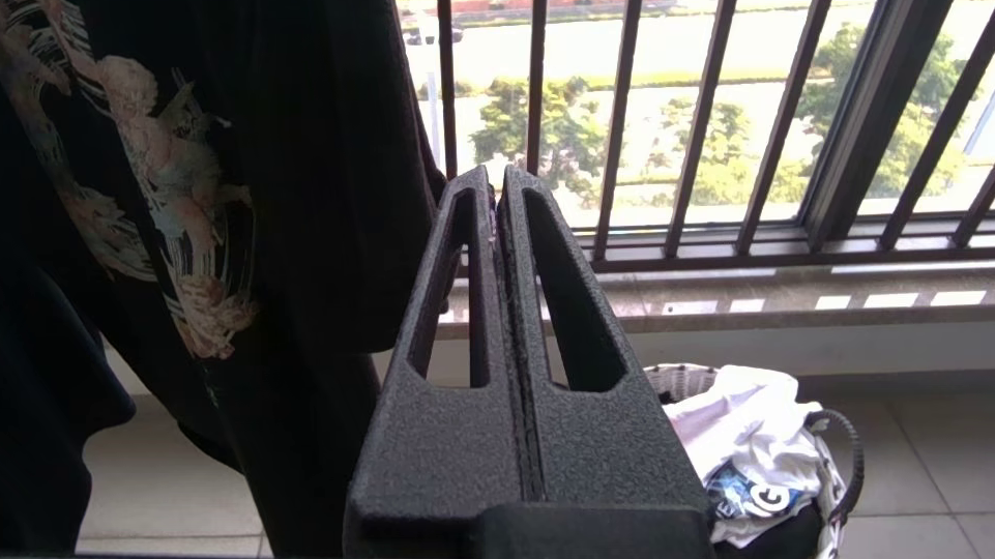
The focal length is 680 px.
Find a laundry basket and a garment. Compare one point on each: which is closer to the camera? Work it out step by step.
Laundry basket: at (679, 380), depth ≈ 101.0 cm
Garment: at (739, 423), depth ≈ 91.5 cm
Comparison: 91.5 < 101.0
Closer to the camera: garment
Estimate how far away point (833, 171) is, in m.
1.114
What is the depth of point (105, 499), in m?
1.263
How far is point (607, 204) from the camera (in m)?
1.110
